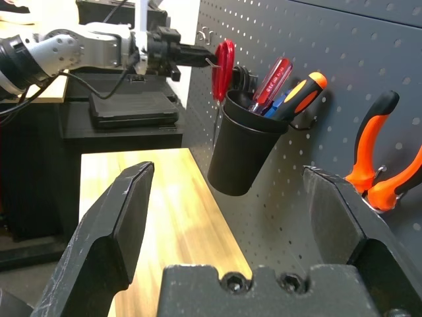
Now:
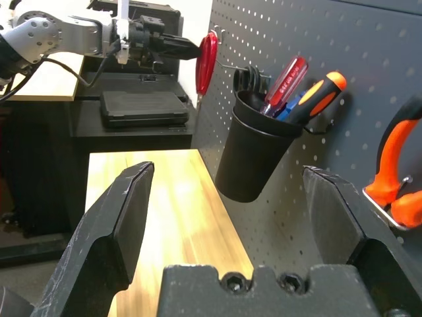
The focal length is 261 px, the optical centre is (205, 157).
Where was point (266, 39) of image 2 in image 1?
[252, 40]
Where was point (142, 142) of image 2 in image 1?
[132, 143]
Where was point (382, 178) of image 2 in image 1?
[359, 168]
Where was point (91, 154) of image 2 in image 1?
[83, 155]
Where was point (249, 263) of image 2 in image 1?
[242, 256]
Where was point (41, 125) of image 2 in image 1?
[30, 127]
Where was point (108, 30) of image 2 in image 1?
moved
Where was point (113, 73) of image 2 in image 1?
[100, 74]
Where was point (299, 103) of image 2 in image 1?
[285, 101]
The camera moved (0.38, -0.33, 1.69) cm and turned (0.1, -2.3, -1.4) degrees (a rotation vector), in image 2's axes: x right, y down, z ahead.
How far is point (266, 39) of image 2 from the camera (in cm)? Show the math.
Same point in image 1: (252, 40)
Lens distortion: small
With the camera's turn undone = (252, 40) rotated by (-0.1, 2.3, 1.4) degrees = (266, 41)
Disparity in y = 41 - 39 = 2 px, too small to triangulate
Depth by eye ~ 40.8 cm
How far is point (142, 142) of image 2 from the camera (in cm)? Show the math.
Same point in image 1: (132, 143)
Lens distortion: small
With the camera's turn undone = (132, 143) rotated by (-0.1, 2.3, 1.4) degrees = (144, 142)
Disparity in x = 144 - 142 = 2 px, too small to triangulate
Depth by eye ~ 100.5 cm
